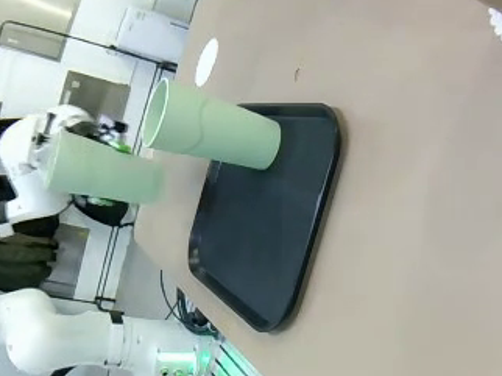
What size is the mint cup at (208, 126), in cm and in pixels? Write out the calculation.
True span ~ 17.1 cm
Opposite edges: (147, 111), (279, 144)
Span in pixels = sqrt((279 - 147)**2 + (144 - 111)**2) = 136 px
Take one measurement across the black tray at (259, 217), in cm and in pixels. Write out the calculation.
True span ~ 26.4 cm
Opposite edges: (232, 308), (292, 104)
Span in pixels = sqrt((292 - 232)**2 + (308 - 104)**2) = 213 px
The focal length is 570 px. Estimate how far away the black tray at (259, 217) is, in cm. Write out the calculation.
Distance from the camera = focal length * true span / span in pixels = 570 * 26.4 / 213 = 70.6 cm
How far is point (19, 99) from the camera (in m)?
4.016
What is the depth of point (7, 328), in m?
1.000
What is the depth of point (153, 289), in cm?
394.4
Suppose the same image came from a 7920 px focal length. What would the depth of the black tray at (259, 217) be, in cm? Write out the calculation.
Distance from the camera = focal length * true span / span in pixels = 7920 * 26.4 / 213 = 981.6 cm
